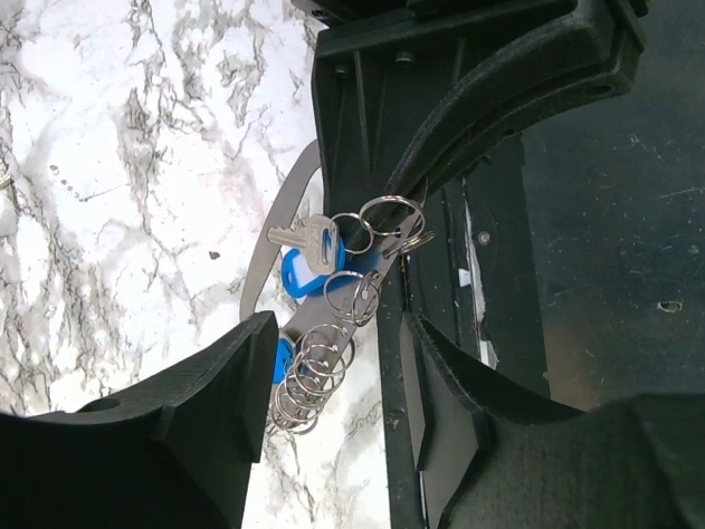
Work out how far pixel (482, 417) is from the camera's viewpoint. Reply in plain English.
Answer: Pixel (482, 417) sits about 0.065 meters away.
the depth at pixel (275, 208)? Reply in plain English.
Answer: 0.235 meters.
Could you figure out which of pixel (156, 375) and pixel (123, 131) is farther away? Reply in plain English.
Answer: I think pixel (123, 131).
Compute the depth of pixel (60, 284) in camera coordinates. Reply in plain English.
Answer: About 0.369 meters.
Distance, pixel (156, 375) to pixel (60, 284)? Reply in plain English.
Answer: Straight line: 0.345 meters.
Which is further off, pixel (628, 392) or pixel (691, 20)? Reply in plain English.
Answer: Pixel (691, 20) is more distant.
Kindly provide the distance between pixel (123, 131) and pixel (275, 208). Reply in plain English.
Answer: Estimated: 0.244 meters.
Can you measure pixel (482, 417) to pixel (691, 20)? Reply in plain English.
Answer: About 0.601 meters apart.
